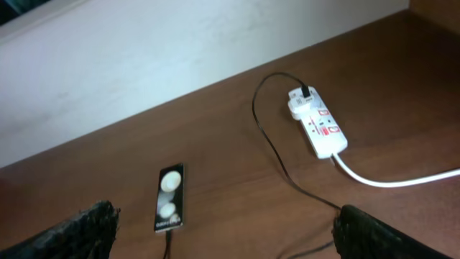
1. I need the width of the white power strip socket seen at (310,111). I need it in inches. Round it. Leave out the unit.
3
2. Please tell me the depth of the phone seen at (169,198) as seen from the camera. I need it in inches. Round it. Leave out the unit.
22
